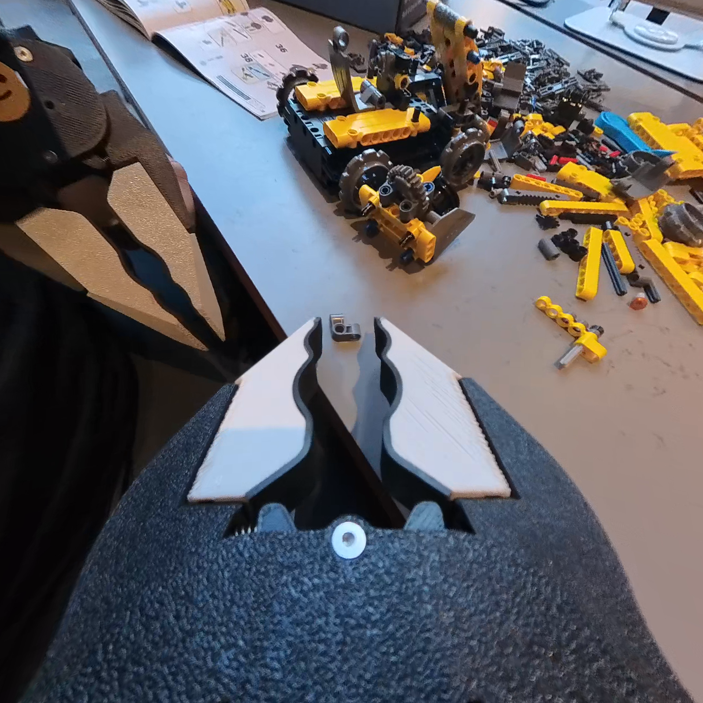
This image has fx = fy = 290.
**the depth at the table located at <568, 425>?**
152 mm.

**the depth at the small grey connector located at <344, 328>?**
160 mm.

**the depth at the spot at <350, 271>?**
188 mm.

**the depth at the spot at <561, 138>?**
275 mm.

**the depth at the spot at <556, 428>?**
151 mm.

**the depth at the spot at <166, 147>?**
229 mm.

**Estimate depth: the spot at <576, 37>.**
433 mm.

